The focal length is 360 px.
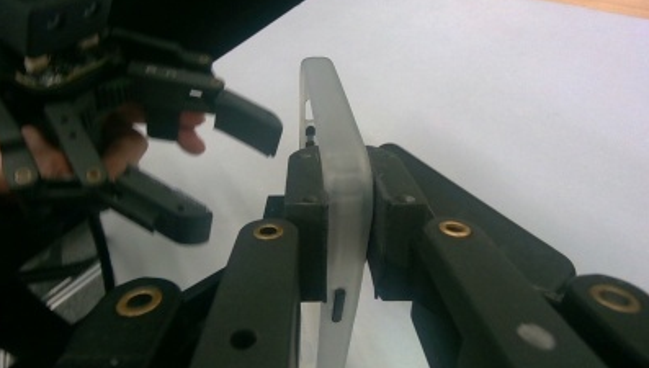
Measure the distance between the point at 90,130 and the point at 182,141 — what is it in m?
0.049

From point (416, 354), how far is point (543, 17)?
341mm

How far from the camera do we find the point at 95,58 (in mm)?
174

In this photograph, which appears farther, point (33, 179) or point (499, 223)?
point (499, 223)

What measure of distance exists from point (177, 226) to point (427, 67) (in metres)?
0.305

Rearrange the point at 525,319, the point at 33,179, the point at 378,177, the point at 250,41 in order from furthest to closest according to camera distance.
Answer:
the point at 250,41, the point at 33,179, the point at 378,177, the point at 525,319

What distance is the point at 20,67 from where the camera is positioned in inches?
6.01

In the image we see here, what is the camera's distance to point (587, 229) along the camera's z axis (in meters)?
0.222

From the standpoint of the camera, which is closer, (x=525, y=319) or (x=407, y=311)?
(x=525, y=319)

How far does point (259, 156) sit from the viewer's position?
35.6 cm

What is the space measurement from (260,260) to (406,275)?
3.5 centimetres

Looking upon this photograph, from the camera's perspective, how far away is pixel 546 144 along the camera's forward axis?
267 mm

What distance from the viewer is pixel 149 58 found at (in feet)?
0.629

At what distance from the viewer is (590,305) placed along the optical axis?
0.057m

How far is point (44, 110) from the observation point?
0.497 feet

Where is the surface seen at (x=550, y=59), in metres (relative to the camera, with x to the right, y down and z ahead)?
(0.199, -0.110, 0.317)

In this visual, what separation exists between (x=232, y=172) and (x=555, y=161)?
0.899 ft

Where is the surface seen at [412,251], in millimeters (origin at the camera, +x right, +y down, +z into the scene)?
(19, 15, 78)

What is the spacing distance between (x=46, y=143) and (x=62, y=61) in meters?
0.040

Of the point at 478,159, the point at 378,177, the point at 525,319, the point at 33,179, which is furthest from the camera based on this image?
the point at 478,159

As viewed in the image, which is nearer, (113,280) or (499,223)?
(499,223)

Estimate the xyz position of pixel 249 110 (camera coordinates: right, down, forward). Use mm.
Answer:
(-40, -39, 187)

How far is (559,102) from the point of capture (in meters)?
0.286
